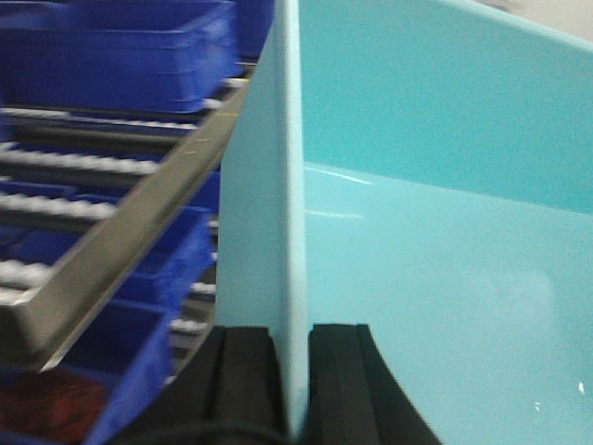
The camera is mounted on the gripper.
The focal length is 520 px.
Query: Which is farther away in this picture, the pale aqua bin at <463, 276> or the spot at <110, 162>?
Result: The spot at <110, 162>, it's more distant.
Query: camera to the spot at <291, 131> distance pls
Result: About 149 mm from the camera.
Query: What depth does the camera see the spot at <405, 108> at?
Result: Roughly 255 mm.
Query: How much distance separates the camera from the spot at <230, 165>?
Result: Its depth is about 239 mm.
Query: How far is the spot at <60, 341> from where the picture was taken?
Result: Close to 561 mm.
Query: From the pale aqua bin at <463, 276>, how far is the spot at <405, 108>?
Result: About 86 mm apart.
